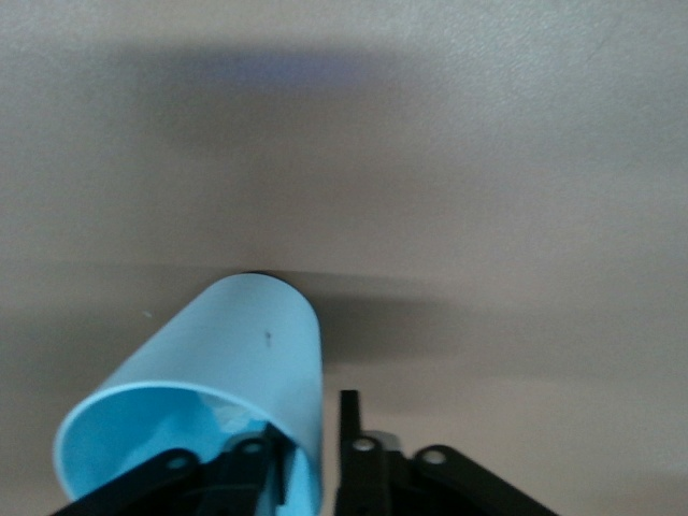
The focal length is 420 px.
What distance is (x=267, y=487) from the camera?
0.10m

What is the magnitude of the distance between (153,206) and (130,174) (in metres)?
0.01

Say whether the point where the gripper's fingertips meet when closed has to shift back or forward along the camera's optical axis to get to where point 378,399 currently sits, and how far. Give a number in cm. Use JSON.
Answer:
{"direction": "forward", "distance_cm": 3.9}

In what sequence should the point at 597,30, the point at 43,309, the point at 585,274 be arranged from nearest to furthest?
the point at 597,30
the point at 585,274
the point at 43,309

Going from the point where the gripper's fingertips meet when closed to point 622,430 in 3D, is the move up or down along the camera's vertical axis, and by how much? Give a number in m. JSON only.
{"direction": "down", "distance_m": 0.024}

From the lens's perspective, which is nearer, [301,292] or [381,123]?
[381,123]

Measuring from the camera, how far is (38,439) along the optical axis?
9.01 inches

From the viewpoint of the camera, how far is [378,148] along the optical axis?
15.1 centimetres

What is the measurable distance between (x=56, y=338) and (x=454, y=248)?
18.9cm

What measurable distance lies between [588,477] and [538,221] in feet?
0.50

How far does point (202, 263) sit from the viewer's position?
0.575ft

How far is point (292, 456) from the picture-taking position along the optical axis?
0.13m

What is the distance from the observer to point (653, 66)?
5.30 inches

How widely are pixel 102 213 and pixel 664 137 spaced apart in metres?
0.21

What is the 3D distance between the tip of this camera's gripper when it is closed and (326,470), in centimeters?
8.4

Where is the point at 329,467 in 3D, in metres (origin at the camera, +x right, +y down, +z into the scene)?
(-0.009, 0.113, 0.226)

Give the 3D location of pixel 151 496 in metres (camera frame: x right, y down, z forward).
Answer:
(-0.046, 0.056, 0.097)

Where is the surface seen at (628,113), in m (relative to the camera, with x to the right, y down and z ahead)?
(0.096, -0.050, 0.141)

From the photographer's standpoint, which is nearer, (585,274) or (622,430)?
(585,274)

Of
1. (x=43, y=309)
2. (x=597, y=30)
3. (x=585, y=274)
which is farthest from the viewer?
(x=43, y=309)

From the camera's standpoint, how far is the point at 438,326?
0.18m

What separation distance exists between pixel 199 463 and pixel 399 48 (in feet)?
0.46

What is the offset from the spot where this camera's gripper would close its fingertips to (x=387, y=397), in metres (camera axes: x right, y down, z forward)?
(0.031, 0.007, 0.038)

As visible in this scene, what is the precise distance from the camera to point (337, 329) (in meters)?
0.19

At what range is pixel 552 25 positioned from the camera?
0.431 feet

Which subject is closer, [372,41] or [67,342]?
[372,41]

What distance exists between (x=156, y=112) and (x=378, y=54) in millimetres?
82
